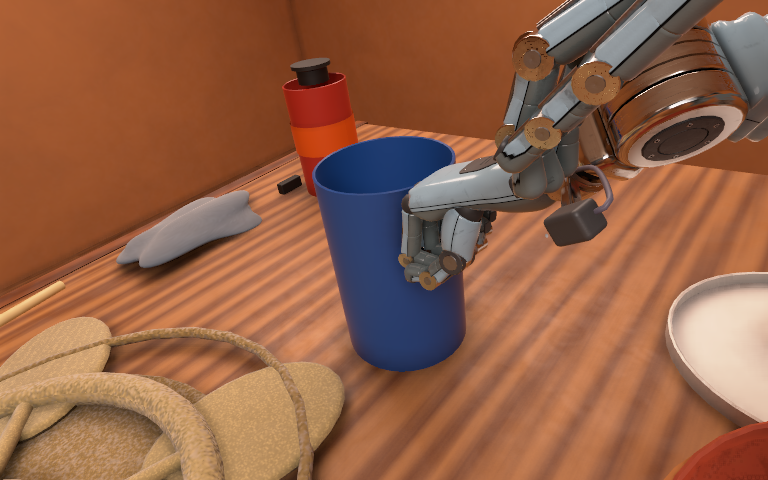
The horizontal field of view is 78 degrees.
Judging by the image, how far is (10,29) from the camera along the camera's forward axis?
82.13 inches

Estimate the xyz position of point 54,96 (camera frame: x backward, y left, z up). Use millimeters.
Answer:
(-2269, 1574, 686)

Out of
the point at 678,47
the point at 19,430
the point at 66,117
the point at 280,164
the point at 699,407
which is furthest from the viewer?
the point at 66,117

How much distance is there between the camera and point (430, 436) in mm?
475

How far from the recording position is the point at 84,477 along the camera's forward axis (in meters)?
0.481

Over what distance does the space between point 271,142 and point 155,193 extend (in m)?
0.869

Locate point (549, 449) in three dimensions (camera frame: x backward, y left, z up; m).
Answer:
(-0.446, -0.155, -0.197)

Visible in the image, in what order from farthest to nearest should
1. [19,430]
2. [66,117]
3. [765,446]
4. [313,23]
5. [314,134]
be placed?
1. [313,23]
2. [66,117]
3. [314,134]
4. [19,430]
5. [765,446]

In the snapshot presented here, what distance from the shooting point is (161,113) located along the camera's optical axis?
2674 mm

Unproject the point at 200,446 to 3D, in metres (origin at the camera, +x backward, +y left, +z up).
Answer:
(-0.458, 0.177, -0.199)

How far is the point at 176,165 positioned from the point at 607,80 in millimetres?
2991

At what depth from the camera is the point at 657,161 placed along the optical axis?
285 millimetres

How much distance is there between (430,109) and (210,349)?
2449 millimetres

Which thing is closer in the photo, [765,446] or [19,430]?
[765,446]

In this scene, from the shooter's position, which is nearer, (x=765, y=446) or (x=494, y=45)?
(x=765, y=446)

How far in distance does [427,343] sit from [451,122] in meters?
2.422

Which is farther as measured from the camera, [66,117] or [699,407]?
[66,117]

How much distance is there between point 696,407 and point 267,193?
847 mm

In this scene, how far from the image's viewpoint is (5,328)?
73.9cm

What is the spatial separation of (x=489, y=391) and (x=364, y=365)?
0.489ft

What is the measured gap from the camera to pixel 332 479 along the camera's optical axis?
0.451m

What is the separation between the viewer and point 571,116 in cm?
16.3

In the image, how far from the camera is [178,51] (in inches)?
104.86
